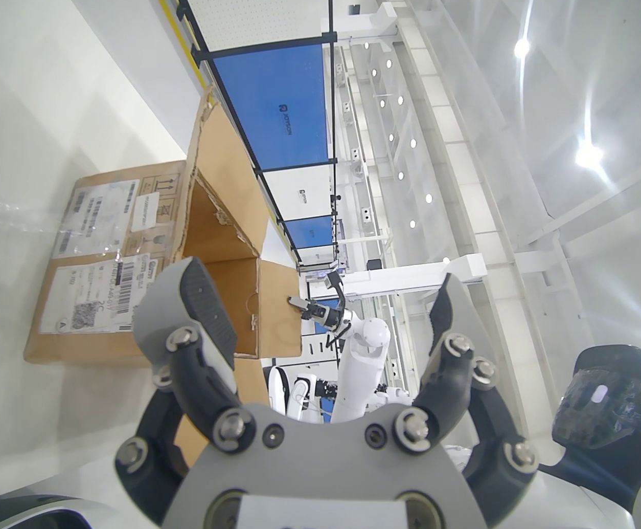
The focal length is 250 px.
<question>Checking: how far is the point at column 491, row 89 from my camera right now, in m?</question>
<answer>4.253 m</answer>
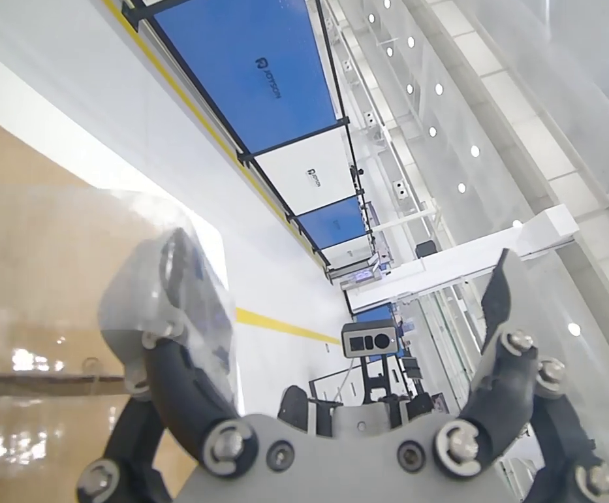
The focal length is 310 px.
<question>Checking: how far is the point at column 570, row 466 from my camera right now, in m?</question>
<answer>0.059 m</answer>
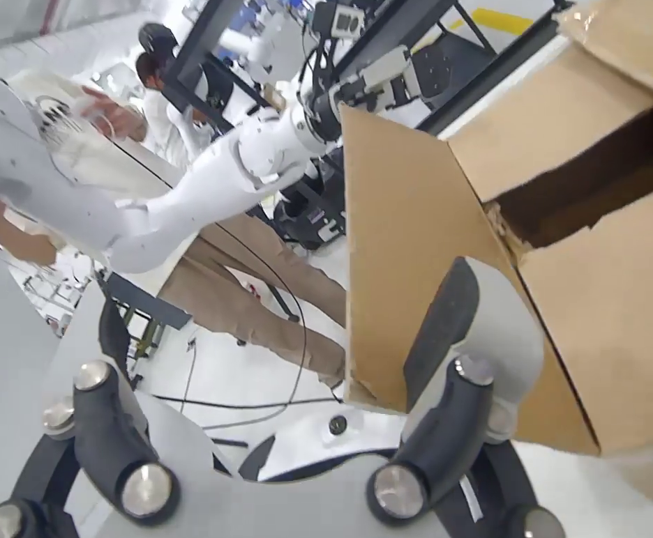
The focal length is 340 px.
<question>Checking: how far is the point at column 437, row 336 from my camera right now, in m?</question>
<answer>0.094 m</answer>
